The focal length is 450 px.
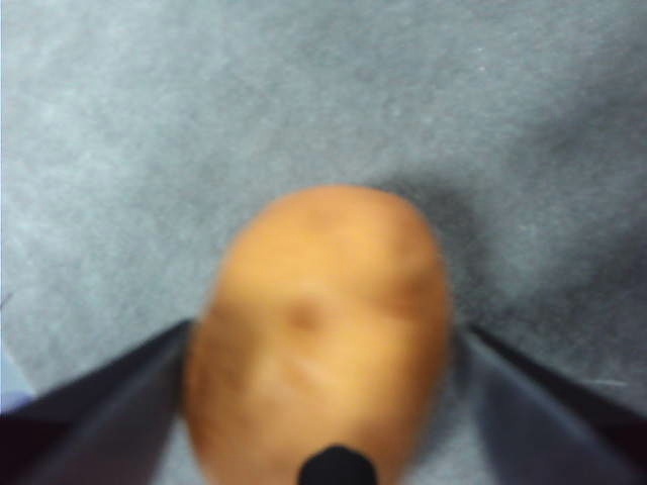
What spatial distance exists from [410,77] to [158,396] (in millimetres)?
111

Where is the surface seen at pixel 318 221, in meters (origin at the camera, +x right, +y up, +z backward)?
(-0.003, 0.004, -0.095)

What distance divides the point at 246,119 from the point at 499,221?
89 mm

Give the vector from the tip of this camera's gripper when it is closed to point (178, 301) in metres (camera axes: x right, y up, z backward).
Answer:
(-0.054, 0.004, -0.028)

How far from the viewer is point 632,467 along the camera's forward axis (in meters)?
0.067

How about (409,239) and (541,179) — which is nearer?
(409,239)

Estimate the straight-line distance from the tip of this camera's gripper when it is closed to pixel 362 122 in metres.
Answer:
0.064

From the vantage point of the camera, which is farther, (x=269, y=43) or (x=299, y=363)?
(x=269, y=43)

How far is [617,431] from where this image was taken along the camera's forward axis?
0.072m

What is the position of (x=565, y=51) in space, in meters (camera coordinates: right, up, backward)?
(0.064, 0.052, -0.125)

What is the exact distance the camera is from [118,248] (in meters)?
0.171

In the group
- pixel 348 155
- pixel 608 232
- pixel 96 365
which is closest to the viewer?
pixel 608 232

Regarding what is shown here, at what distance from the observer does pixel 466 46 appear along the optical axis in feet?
0.438

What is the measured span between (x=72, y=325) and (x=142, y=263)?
40 mm

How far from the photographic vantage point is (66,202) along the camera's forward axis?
180mm

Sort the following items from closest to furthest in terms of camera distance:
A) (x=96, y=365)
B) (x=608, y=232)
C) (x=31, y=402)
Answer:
(x=31, y=402) → (x=608, y=232) → (x=96, y=365)

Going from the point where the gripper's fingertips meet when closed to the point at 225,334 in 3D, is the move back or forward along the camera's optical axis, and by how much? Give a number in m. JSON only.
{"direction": "back", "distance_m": 0.040}

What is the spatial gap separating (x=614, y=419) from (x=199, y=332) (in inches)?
3.27

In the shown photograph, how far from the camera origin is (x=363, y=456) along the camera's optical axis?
0.077m

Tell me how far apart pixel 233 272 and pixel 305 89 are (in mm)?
77

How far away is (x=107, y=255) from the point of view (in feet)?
0.566

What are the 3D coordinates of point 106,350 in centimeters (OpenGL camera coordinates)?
(-8.4, -4.1, -17.1)

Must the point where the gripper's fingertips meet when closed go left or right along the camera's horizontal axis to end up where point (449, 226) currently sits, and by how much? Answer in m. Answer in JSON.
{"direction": "right", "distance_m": 0.034}

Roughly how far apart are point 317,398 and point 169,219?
0.105 metres

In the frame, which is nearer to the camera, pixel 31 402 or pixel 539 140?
pixel 31 402

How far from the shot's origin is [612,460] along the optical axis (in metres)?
0.071

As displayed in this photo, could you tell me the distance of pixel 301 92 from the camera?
0.150 meters
